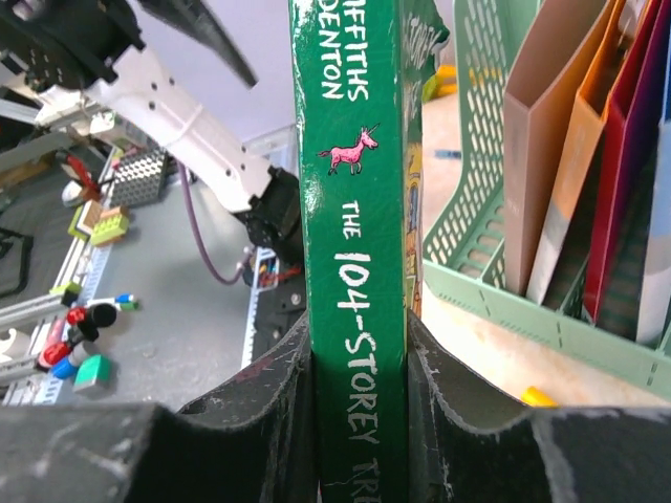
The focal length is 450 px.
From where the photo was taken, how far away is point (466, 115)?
18.33 inches

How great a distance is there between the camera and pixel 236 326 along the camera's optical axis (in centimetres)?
65.5

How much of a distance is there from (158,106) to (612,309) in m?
0.463

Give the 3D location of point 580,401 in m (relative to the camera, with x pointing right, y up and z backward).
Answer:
(0.235, -0.145, -0.412)

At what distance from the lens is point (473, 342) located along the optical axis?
1.615 ft

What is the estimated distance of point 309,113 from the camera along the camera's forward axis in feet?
0.299

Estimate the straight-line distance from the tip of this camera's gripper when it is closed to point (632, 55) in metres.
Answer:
0.186

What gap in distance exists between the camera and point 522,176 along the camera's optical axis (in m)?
0.275

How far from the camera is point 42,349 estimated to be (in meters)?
0.797

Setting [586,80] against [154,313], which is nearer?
[586,80]

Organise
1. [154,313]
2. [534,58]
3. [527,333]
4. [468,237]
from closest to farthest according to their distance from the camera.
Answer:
1. [534,58]
2. [527,333]
3. [468,237]
4. [154,313]

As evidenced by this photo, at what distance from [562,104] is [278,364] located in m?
0.226

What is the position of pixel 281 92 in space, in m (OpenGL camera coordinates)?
(-0.094, 0.282, -0.816)

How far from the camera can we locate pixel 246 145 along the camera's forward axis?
0.899 metres

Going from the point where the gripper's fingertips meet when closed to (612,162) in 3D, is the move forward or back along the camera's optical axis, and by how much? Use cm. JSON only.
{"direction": "forward", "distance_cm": 6.1}

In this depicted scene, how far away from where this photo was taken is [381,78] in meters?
0.088

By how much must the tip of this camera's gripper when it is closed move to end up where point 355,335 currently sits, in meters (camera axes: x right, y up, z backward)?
(-0.005, 0.003, 0.050)

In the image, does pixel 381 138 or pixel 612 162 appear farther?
pixel 612 162

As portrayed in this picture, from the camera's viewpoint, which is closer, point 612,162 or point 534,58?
point 612,162

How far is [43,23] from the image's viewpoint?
39.9cm

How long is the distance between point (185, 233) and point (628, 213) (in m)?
0.722

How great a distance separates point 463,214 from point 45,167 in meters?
3.420

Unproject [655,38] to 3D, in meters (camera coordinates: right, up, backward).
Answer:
(0.154, 0.103, -0.204)

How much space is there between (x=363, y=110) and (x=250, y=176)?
0.466m

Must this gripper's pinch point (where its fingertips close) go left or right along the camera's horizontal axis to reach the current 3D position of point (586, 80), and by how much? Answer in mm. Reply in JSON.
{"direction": "right", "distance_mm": 114}

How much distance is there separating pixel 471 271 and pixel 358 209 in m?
0.475

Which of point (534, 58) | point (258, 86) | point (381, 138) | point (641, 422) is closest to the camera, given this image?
point (641, 422)
